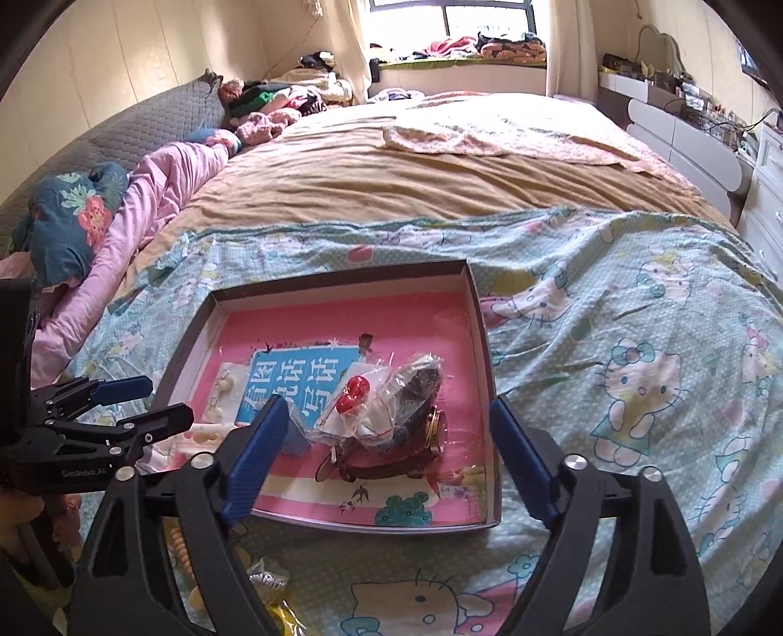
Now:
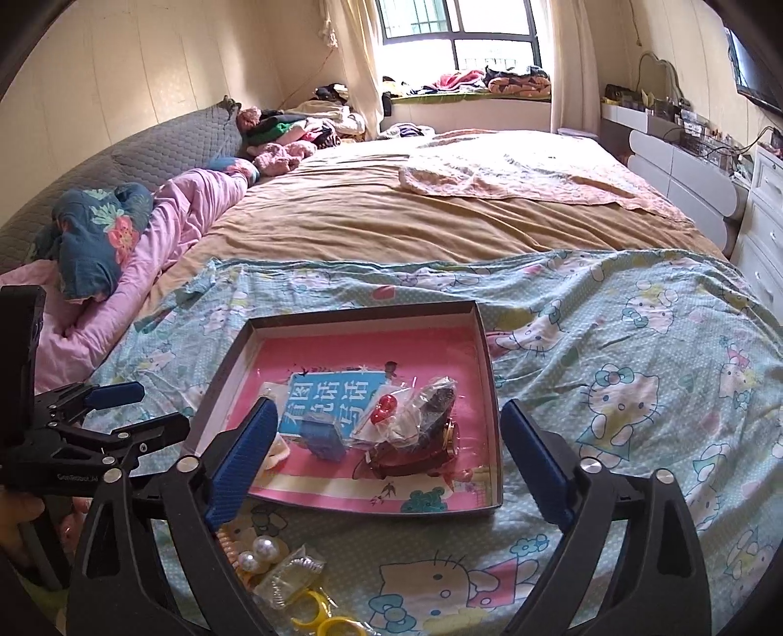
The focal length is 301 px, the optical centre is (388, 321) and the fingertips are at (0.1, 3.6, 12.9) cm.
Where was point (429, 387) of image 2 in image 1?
[408, 368]
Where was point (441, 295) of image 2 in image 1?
[426, 254]
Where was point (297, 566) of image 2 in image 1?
[256, 582]
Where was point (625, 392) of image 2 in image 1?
[645, 373]
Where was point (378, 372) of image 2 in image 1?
[351, 347]
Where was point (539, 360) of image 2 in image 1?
[544, 332]
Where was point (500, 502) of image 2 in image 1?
[498, 512]
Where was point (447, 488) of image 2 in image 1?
[432, 494]
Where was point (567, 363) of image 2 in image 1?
[579, 336]
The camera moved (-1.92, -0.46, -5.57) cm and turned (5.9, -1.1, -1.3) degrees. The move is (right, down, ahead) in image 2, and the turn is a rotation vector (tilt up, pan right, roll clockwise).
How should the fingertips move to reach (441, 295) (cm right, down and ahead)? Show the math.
Same point in image 1: (426, 254)
Lens distortion: small
With the camera's turn undone = (426, 254) rotated by (-5.9, 1.1, 1.3) degrees = (432, 287)
Parallax in x = 432 - 441 = -9 px, too small to triangulate
Depth: about 37.6 cm
Right of the camera: about 6.7 cm
Down from the camera: about -3.4 cm
Offset = (right, down, depth) - fingertips = (6.7, -3.4, 37.6) - (0.1, 3.6, 12.9) = (6.6, -7.0, 24.7) cm
Between the fingers? no
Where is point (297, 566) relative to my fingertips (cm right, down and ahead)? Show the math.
Same point in image 1: (256, 582)
Lens distortion: too large to triangulate
Depth: about 16.8 cm
Right of the camera: about -7.2 cm
Down from the camera: about 19.1 cm
Offset = (right, down, depth) - fingertips = (-7.2, 19.1, 16.8) - (0.1, 3.6, 12.9) = (-7.3, 15.5, 3.9) cm
Between the fingers? no
